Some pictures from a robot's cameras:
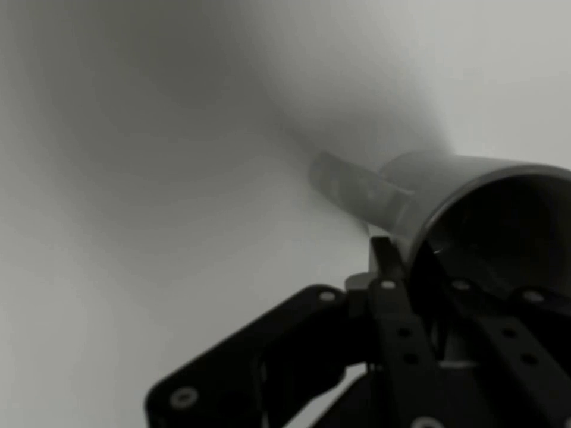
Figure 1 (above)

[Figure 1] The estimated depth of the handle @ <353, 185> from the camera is 258 millimeters.
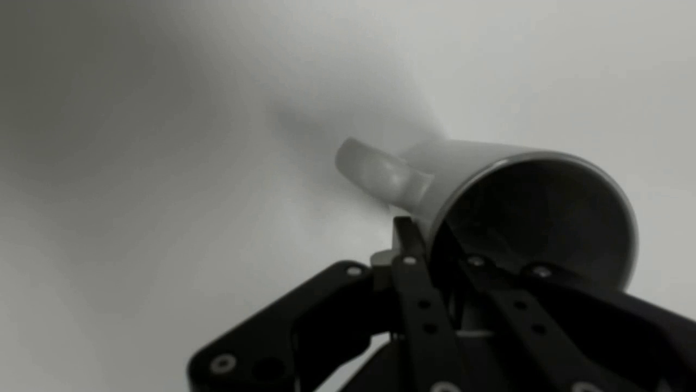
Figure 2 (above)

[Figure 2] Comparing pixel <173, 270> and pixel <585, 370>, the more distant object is pixel <173, 270>.
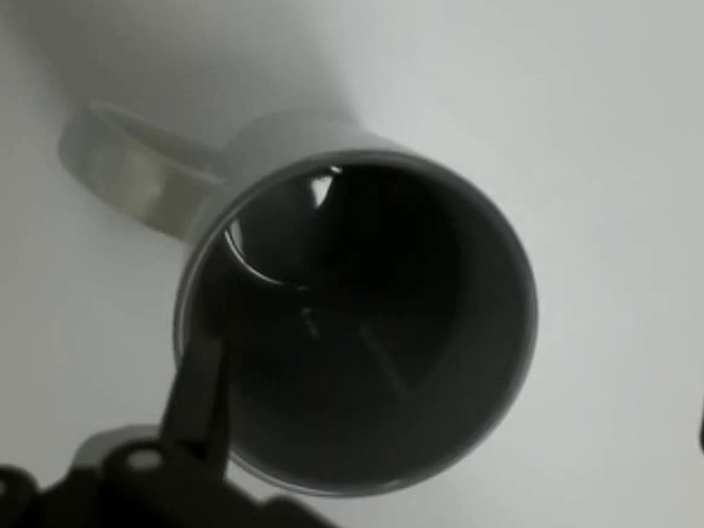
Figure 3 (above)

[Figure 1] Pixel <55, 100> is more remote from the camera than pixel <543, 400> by 188 millimeters.
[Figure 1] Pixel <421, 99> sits 248 millimeters from the camera.
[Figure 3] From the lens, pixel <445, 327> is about 255 millimeters away.
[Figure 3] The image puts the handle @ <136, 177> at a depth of 205 millimeters.
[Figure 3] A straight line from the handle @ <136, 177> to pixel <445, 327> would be 99 millimeters long.
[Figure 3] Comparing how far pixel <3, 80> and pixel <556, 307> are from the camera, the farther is pixel <556, 307>.
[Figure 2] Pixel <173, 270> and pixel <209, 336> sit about 55 millimeters from each other.
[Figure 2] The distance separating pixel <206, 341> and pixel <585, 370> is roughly 262 millimeters.
